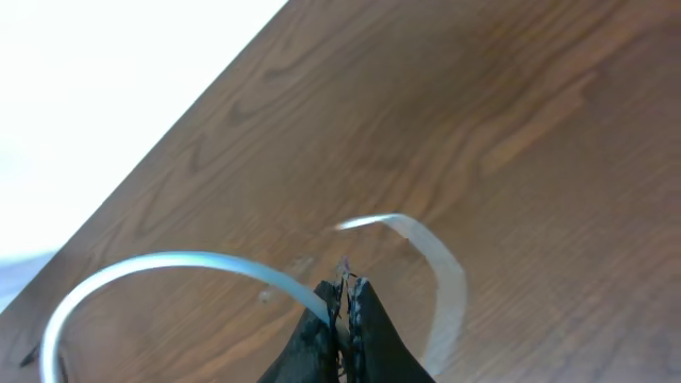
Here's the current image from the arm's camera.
z offset pixel <111, 287> from pixel <584, 116> - 0.237 metres
nearer the camera, pixel <613, 44> or pixel <310, 167> - pixel <613, 44>
pixel <209, 26> or pixel <407, 139> farther away - pixel <209, 26>
depth to pixel <634, 247> - 0.250 metres
